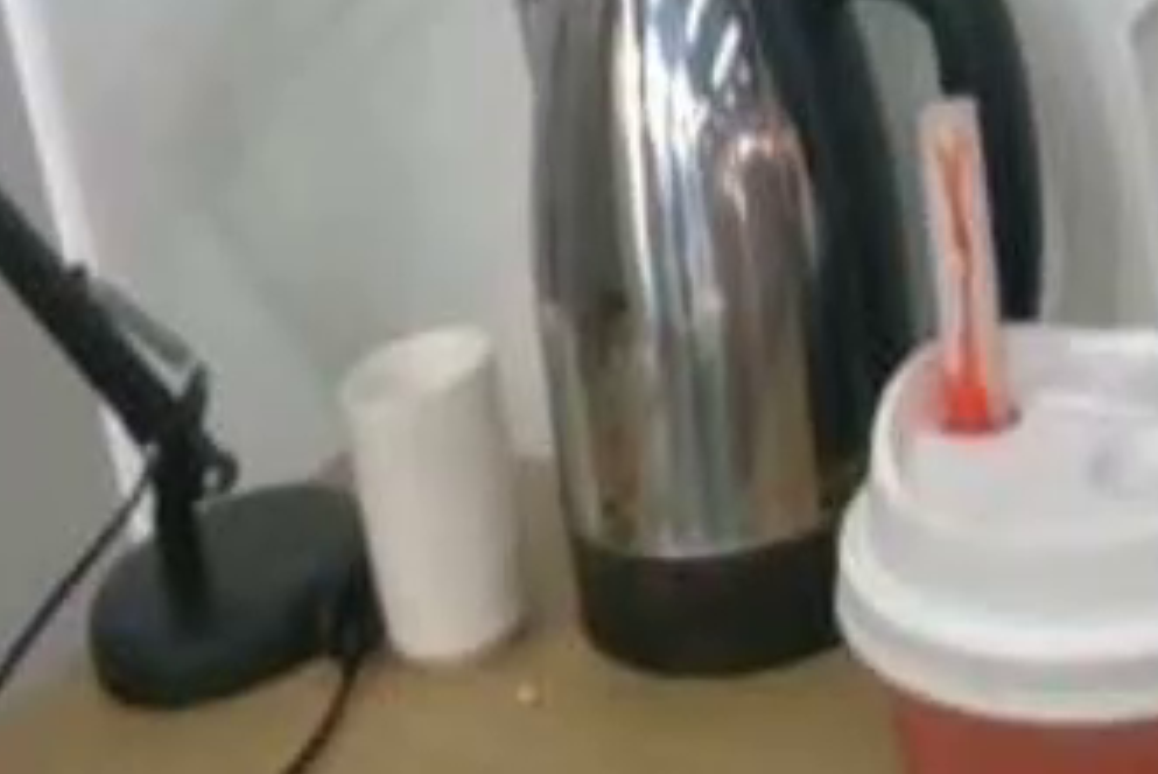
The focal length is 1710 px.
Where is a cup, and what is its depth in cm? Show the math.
Position in the image: (432, 453)
Opposite edges: (362, 512), (516, 480)
Span in the image = sqrt((516 - 362)**2 + (512 - 480)**2) = 157 px
Physical span ~ 6.7 cm
Distance from the camera = focal length * physical span / span in the image = 1710 * 6.7 / 157 = 73.0 cm
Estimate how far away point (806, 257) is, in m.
0.650
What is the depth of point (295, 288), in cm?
104.8
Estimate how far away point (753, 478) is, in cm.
67.1
